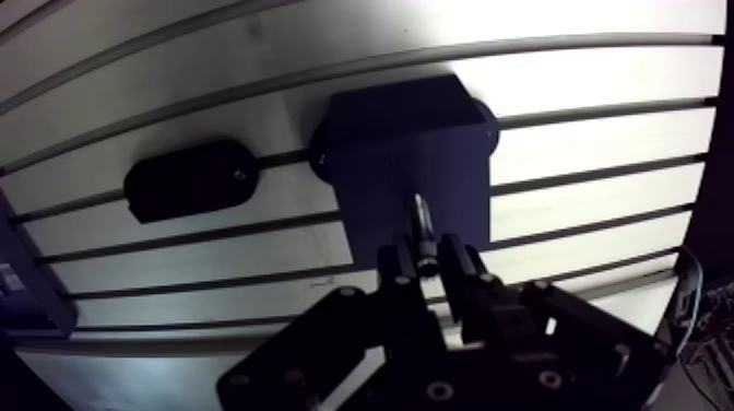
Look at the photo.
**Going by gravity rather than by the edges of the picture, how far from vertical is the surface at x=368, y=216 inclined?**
90°

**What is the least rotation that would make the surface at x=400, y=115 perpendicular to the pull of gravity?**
88°

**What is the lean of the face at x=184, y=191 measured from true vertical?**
77°

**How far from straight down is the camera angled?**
34°

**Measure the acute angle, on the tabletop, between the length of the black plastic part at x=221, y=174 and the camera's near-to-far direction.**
83°

